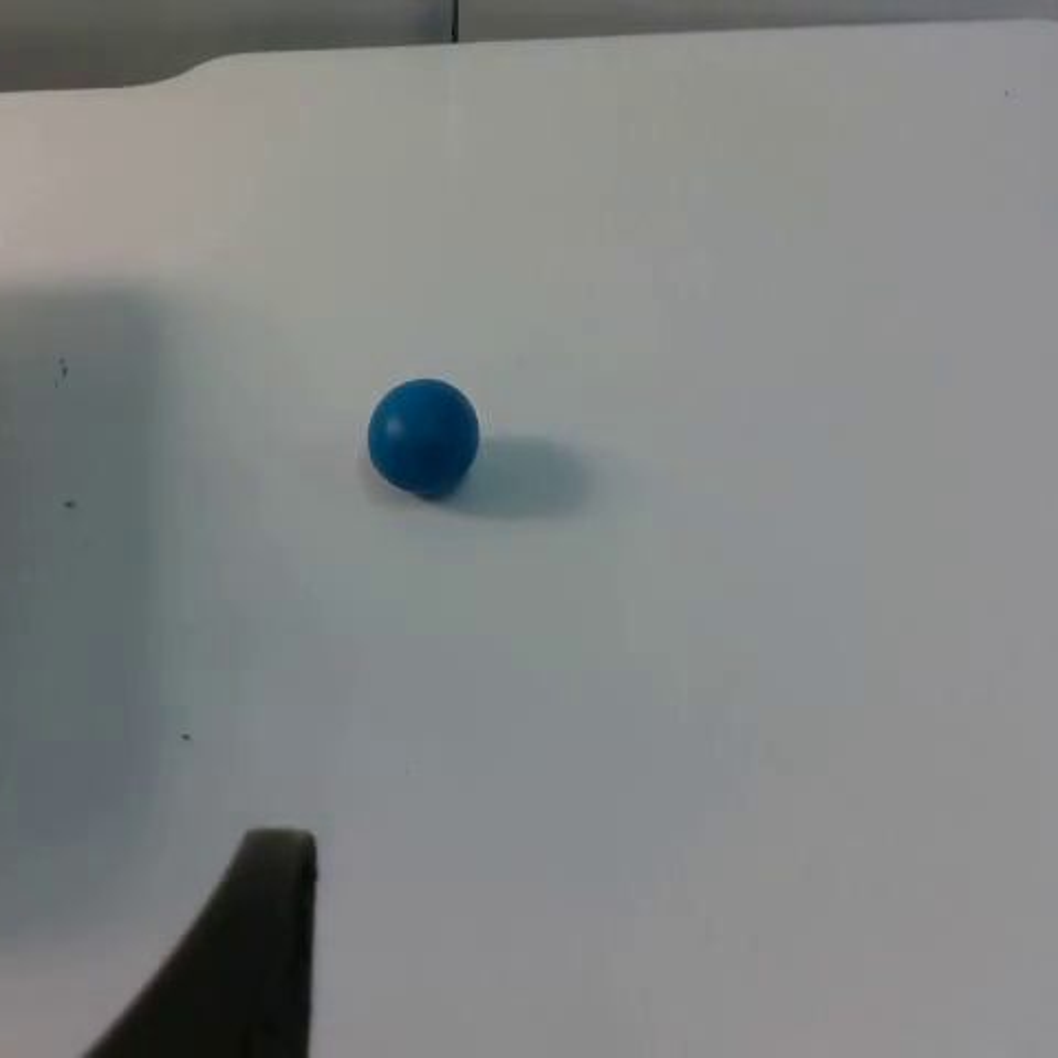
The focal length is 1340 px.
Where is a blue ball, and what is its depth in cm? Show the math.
Position in the image: (422, 439)
Endpoints: (423, 380), (423, 497)
Size in pixels = 497 − 380 = 117 px
Physical size ≈ 4.5 cm
Depth = focal length × physical size / size in pixels = 1340 × 4.5 / 117 = 51.5 cm
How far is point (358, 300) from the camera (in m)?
0.607
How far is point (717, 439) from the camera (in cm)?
54.5
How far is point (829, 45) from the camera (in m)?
0.739
